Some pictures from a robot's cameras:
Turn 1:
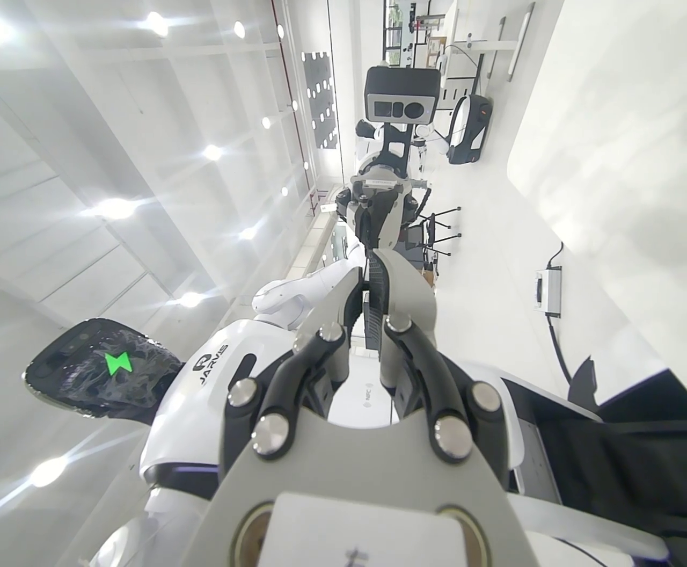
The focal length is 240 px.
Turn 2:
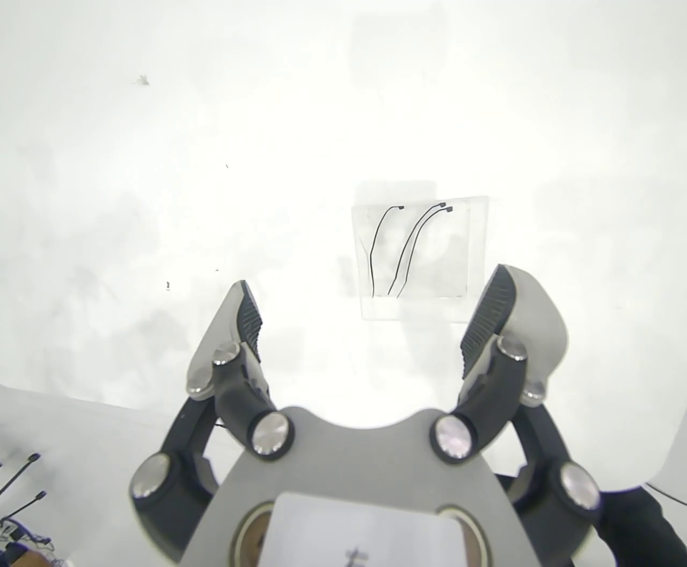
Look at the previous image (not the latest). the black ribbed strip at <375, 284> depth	113 mm
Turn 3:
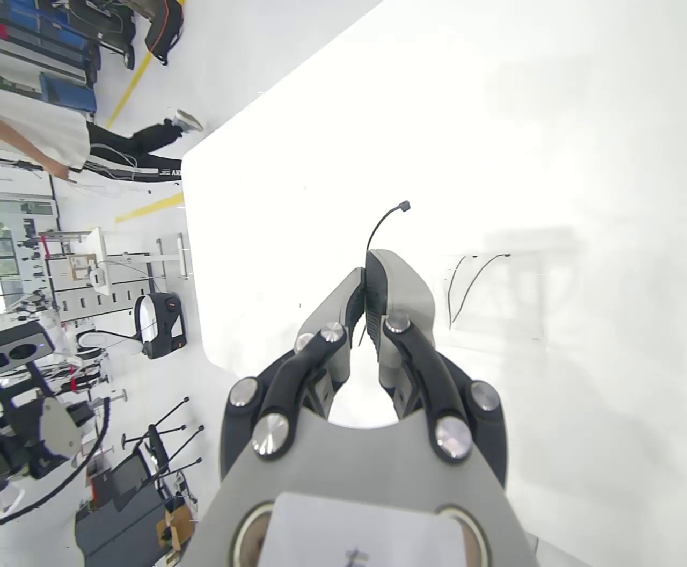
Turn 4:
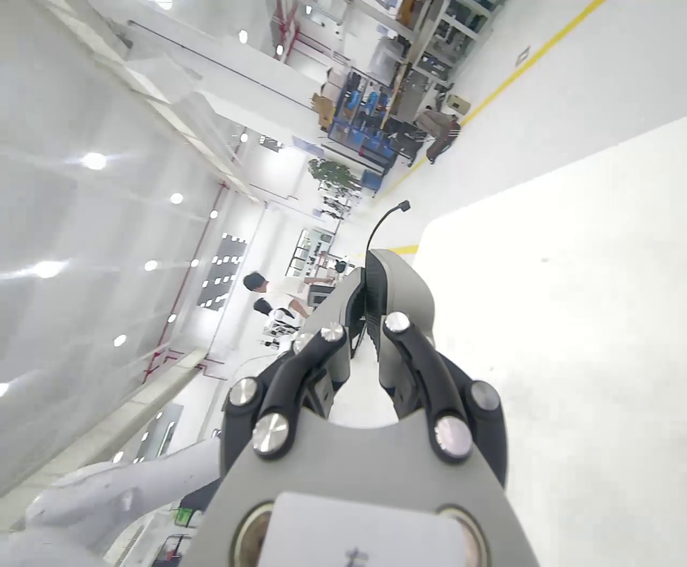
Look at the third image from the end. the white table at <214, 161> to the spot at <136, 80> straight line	99 mm
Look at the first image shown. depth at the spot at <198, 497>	351 mm
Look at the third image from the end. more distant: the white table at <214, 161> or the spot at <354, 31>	the white table at <214, 161>
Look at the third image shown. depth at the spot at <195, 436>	2731 mm
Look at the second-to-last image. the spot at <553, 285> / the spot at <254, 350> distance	568 mm
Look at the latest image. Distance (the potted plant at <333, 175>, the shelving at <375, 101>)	1891 mm
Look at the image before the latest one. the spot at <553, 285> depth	218 mm
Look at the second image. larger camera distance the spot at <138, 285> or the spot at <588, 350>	the spot at <138, 285>
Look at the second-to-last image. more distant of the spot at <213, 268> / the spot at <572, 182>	the spot at <213, 268>
